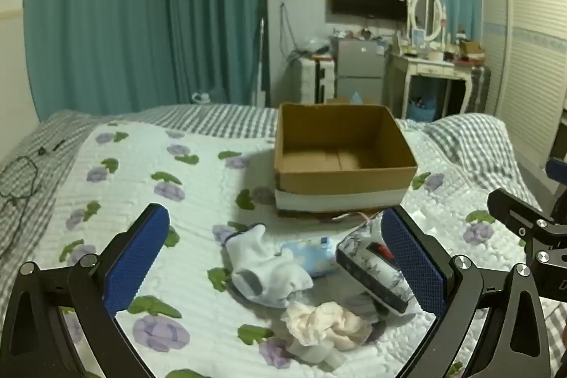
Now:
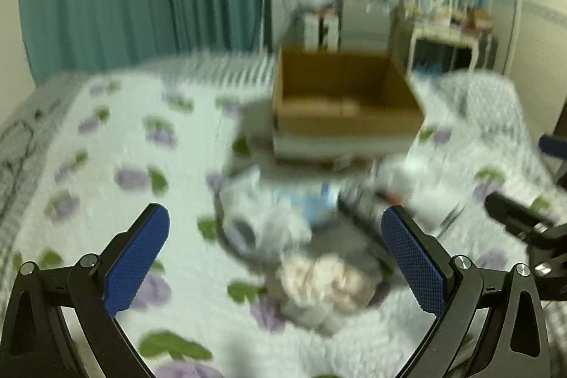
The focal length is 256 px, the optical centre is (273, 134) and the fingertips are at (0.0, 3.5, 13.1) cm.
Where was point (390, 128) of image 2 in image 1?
[385, 180]
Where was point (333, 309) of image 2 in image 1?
[333, 348]
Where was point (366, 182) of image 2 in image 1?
[362, 233]
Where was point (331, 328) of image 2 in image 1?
[332, 364]
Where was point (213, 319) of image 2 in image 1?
[225, 358]
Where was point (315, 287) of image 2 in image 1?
[317, 329]
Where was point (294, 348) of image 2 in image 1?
out of view
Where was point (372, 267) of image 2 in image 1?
[369, 310]
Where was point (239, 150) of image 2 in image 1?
[243, 205]
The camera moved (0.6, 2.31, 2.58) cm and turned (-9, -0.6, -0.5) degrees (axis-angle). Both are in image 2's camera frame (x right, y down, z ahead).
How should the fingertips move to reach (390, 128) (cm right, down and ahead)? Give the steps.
In image 1: (385, 180)
Lens distortion: too large to triangulate
Depth by eye ≈ 31.7 cm
Right of the camera ≈ 15.7 cm
Down from the camera ≈ -0.7 cm
From the fingertips = (right, down, depth) − fingertips = (15.7, -0.7, 31.7) − (0.0, 3.5, 13.1) = (15.7, -4.2, 18.6) cm
Would the fingertips close on that exact spot? no
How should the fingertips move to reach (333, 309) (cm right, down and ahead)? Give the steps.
In image 1: (333, 348)
Lens distortion: too large to triangulate
Depth by eye ≈ 19.0 cm
Right of the camera ≈ 5.5 cm
Down from the camera ≈ 16.1 cm
From the fingertips = (right, down, depth) − fingertips = (5.5, 16.1, 19.0) − (0.0, 3.5, 13.1) = (5.5, 12.6, 5.9) cm
Would the fingertips close on that exact spot? no
